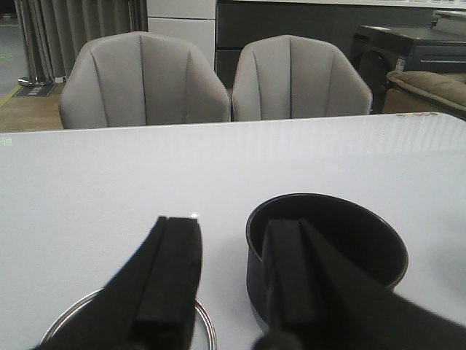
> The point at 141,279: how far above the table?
Its height is 27.5 centimetres.
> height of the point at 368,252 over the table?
It's 4.7 centimetres up.
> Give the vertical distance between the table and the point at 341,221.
Its height is 6.4 centimetres.
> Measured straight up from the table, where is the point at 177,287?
Its height is 27.4 centimetres.
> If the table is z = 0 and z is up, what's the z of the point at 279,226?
Its height is 26.9 centimetres.
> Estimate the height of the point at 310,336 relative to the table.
It's 26.7 centimetres up.
